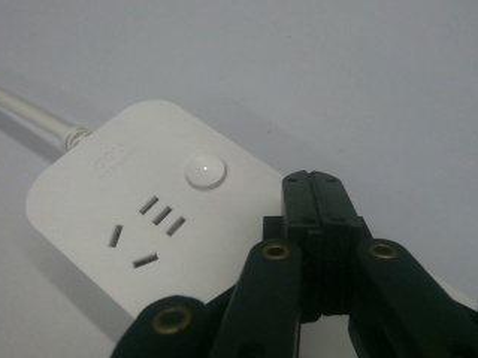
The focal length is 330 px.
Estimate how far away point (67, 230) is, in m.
0.105
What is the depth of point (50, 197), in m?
0.110
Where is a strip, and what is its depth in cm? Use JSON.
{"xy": [129, 224], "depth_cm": 10.8}
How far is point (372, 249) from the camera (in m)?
0.066
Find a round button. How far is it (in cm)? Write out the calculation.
Pixel: (205, 170)
Opposite edges: (185, 171), (224, 171)
Span in the image = 224 - 185 = 39 px
Actual span ~ 1.4 cm
Distance from the camera = focal length * actual span / span in the image = 330 * 1.4 / 39 = 11.8 cm
